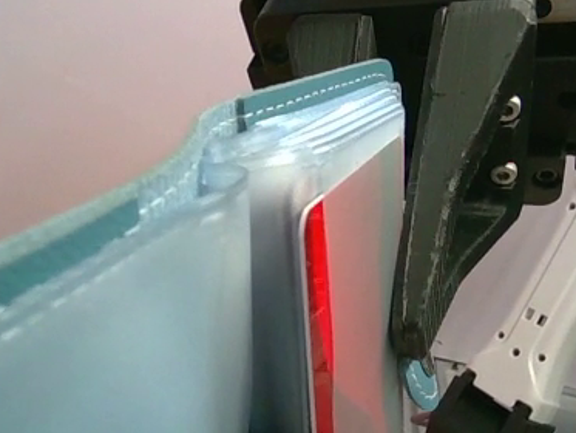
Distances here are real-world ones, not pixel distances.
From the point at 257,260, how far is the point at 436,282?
0.173 feet

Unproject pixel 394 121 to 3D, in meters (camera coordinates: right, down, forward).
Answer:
(0.020, -0.018, 0.116)

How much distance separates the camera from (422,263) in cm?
12.0

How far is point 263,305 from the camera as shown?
0.09 m

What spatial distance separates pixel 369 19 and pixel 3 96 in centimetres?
71.5

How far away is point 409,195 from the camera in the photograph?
0.415 ft

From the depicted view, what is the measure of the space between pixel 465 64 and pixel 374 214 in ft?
0.17

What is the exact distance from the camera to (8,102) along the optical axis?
759 millimetres

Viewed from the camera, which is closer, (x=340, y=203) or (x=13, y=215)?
(x=340, y=203)

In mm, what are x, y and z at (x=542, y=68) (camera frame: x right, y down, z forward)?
(67, -39, 159)

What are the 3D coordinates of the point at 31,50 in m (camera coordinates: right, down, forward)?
(-0.300, -0.194, 0.737)

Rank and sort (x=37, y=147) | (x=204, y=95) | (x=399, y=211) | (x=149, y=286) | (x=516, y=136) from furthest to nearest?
(x=37, y=147) > (x=204, y=95) > (x=516, y=136) > (x=399, y=211) > (x=149, y=286)

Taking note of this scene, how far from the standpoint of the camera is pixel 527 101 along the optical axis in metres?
0.15

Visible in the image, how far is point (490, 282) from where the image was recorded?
74.1cm

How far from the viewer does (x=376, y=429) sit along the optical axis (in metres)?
0.11

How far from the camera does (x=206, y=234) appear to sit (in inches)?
2.98

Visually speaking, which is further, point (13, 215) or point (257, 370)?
point (13, 215)

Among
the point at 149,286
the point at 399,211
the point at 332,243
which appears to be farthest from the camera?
the point at 399,211

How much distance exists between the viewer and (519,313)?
437 millimetres

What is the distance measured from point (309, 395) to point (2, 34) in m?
0.77

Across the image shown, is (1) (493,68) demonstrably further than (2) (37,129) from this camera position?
No

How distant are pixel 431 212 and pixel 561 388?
361 millimetres
